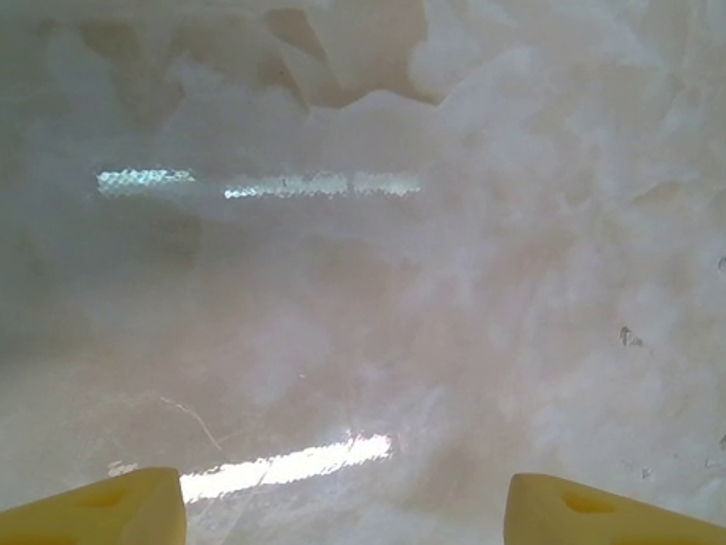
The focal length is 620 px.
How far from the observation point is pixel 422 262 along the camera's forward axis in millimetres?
157

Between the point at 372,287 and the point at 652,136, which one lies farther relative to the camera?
the point at 652,136

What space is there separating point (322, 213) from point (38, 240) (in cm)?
5.9

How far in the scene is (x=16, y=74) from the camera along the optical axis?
10.6cm

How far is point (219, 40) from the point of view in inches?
4.83

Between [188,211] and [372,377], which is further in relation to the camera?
[372,377]

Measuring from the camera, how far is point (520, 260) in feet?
0.567

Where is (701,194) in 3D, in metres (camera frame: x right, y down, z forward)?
(0.112, -0.026, 0.208)

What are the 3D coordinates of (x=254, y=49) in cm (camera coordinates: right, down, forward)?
(-2.2, -4.6, 12.7)

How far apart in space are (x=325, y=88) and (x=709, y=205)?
14.8 cm

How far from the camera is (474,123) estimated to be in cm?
15.7

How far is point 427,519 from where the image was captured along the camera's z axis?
172 mm

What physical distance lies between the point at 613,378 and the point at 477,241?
7.6 centimetres

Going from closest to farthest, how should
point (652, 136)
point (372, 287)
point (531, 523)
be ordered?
1. point (531, 523)
2. point (372, 287)
3. point (652, 136)

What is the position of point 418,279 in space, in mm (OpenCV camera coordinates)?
(14, 2, 157)

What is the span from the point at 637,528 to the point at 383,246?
0.090m

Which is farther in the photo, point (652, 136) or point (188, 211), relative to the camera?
point (652, 136)

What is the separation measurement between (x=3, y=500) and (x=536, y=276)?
140 millimetres

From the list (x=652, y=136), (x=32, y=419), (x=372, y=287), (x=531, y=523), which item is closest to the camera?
(x=531, y=523)

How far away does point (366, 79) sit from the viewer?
14.0 cm

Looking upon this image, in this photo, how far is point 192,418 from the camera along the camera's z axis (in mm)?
134

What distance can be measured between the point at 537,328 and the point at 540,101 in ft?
0.208

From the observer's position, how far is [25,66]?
0.107 metres
